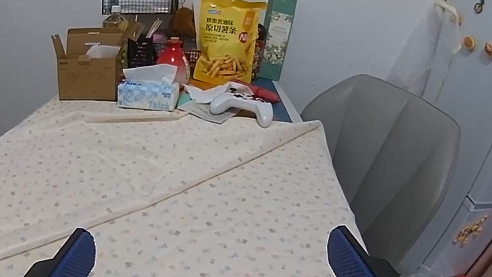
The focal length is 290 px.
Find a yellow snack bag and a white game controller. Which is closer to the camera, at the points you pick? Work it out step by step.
Yellow snack bag: at (229, 22), depth ≈ 84.8 cm
White game controller: at (227, 100), depth ≈ 70.5 cm
Compare the depths: 70.5 < 84.8
Closer to the camera: white game controller
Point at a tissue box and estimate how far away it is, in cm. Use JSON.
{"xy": [144, 95], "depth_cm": 66.3}
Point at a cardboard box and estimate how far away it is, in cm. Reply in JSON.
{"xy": [84, 76], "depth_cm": 67.3}
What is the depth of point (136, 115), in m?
0.624
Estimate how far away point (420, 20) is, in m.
0.946
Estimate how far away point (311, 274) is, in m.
0.330
